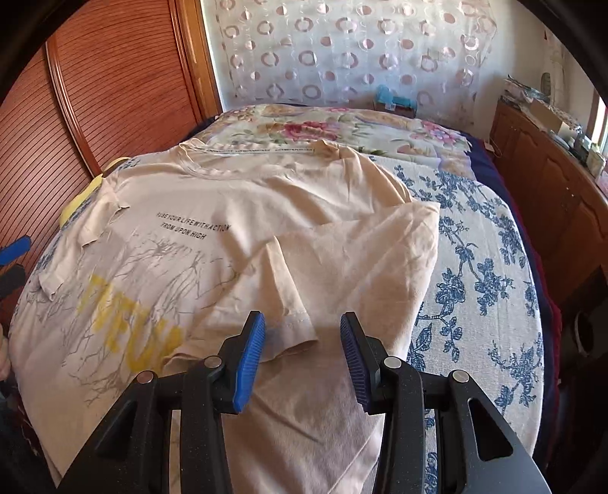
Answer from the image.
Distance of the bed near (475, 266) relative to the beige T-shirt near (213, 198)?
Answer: 262 millimeters
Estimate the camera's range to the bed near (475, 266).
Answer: 163 millimeters
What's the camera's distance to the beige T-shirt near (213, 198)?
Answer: 237 millimeters
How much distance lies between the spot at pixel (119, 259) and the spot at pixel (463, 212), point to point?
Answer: 371 millimeters
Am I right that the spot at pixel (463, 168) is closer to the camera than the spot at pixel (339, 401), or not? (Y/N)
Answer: N
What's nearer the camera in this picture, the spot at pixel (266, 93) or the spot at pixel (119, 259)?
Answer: the spot at pixel (119, 259)
